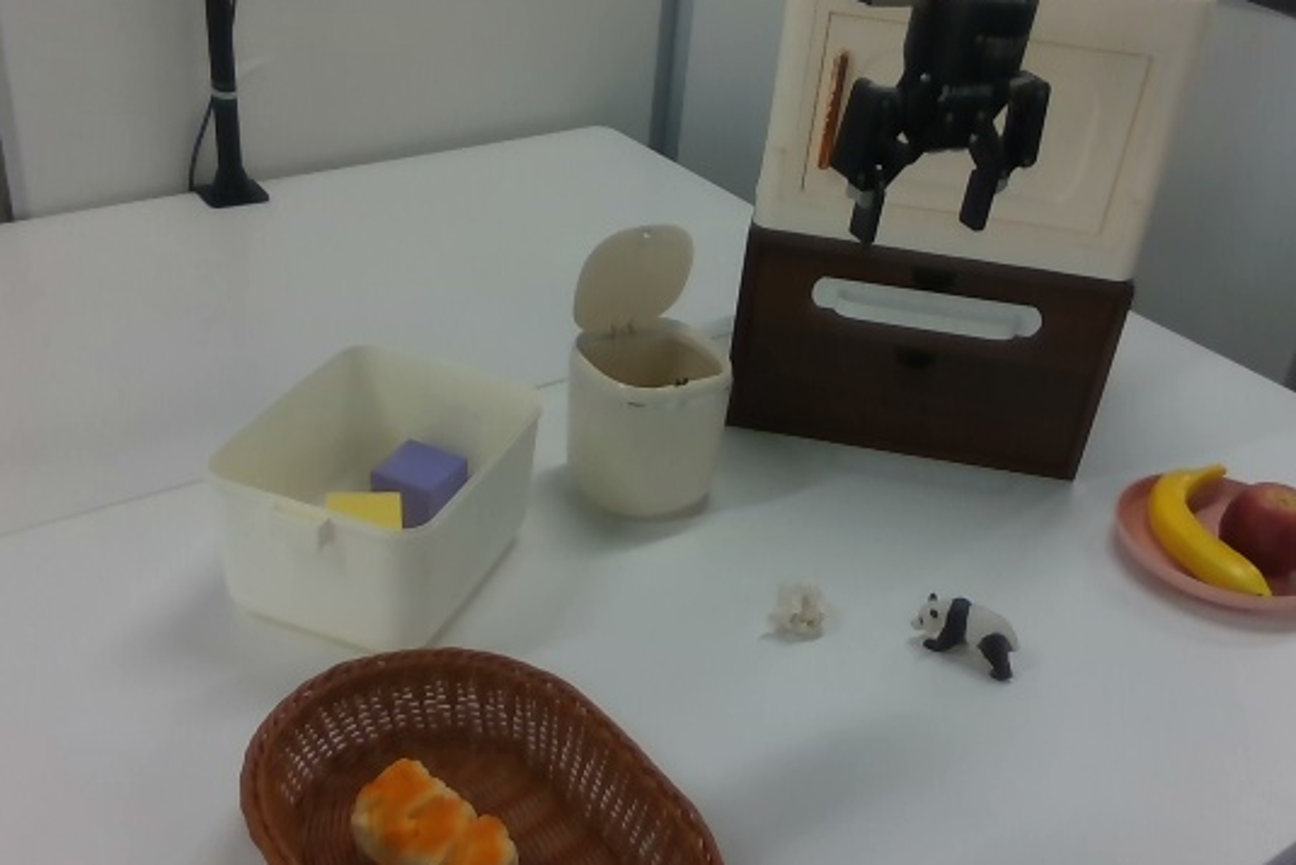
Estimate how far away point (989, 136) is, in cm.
96.0
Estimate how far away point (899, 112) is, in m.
0.94
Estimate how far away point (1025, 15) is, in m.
0.89
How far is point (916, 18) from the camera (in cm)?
91.3
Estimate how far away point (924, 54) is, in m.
0.91
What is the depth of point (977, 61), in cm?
89.9
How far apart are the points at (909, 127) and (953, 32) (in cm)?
6.8
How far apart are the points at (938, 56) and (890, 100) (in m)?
0.04
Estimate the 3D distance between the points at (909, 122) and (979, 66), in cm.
5.6
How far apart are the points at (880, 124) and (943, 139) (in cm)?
5.5
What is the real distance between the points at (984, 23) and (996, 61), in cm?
2.7
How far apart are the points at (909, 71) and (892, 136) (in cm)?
4.9
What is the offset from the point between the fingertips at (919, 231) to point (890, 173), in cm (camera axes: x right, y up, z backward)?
-2.9, 2.8, 5.5
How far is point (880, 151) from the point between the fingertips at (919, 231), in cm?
7.0
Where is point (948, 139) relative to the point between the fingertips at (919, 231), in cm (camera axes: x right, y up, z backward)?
0.9, 5.1, 4.9
